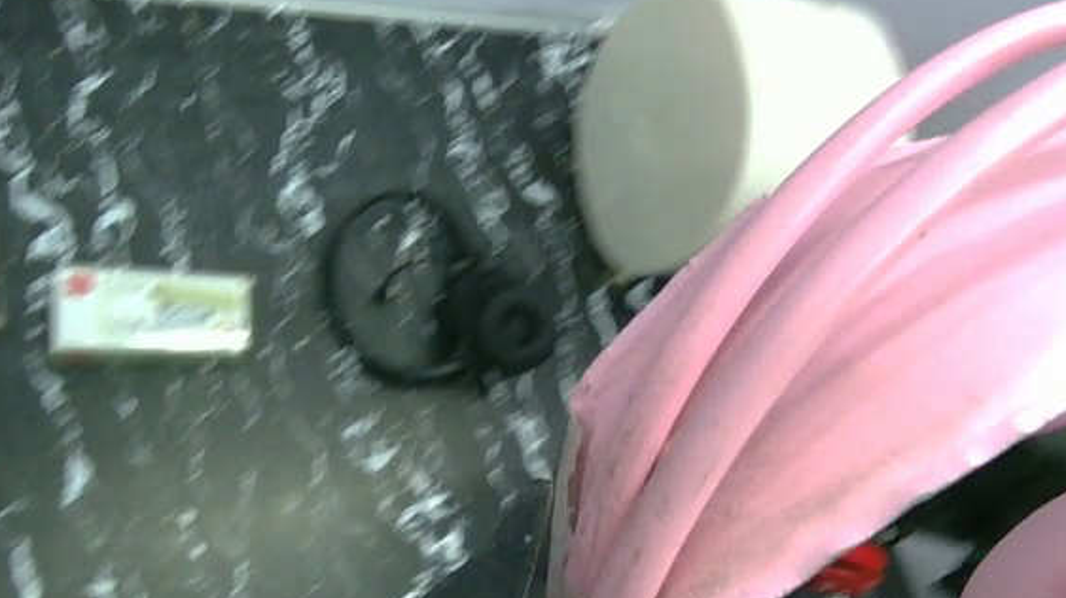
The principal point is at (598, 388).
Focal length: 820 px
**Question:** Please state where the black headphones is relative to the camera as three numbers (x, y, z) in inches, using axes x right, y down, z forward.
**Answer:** -3.1, -2.6, 24.3

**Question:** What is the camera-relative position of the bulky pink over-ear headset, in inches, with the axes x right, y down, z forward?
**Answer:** 1.7, -0.5, 3.0

